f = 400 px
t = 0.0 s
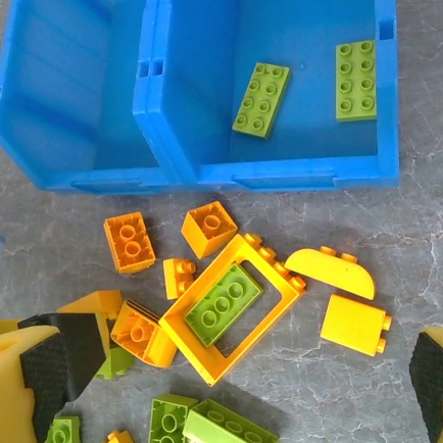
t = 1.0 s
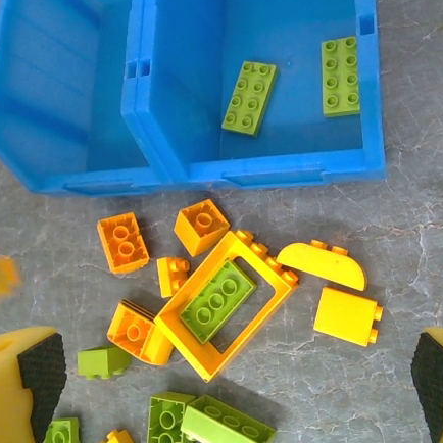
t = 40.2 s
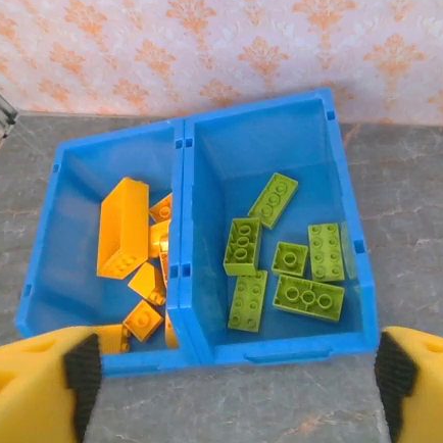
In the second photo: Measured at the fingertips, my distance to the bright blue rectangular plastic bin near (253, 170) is 199 mm.
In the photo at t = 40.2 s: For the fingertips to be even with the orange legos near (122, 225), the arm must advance 301 mm.
